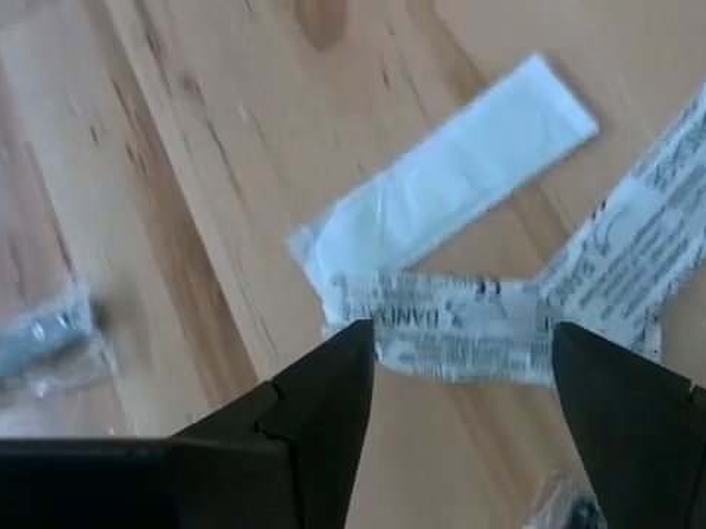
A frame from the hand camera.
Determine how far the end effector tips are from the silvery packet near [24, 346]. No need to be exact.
13 centimetres
